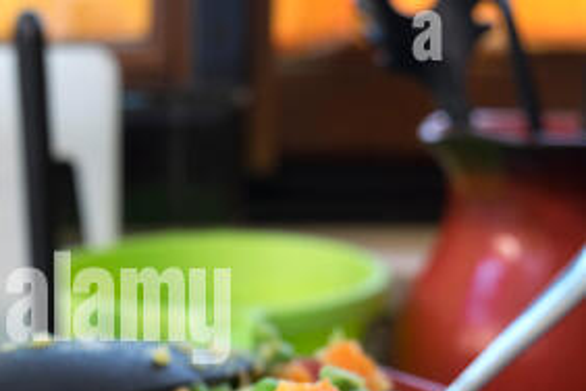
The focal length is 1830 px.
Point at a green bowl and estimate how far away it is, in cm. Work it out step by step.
Location: (258, 281)
Edge pixels: (71, 256), (383, 298)
Size in pixels = sqrt((383 - 71)**2 + (298 - 256)**2) = 315 px
Physical size ~ 15.1 cm
Depth = focal length * physical size / size in pixels = 1830 * 15.1 / 315 = 87.7 cm
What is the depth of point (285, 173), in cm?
122.4
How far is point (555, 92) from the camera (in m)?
1.18
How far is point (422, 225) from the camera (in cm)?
121.7
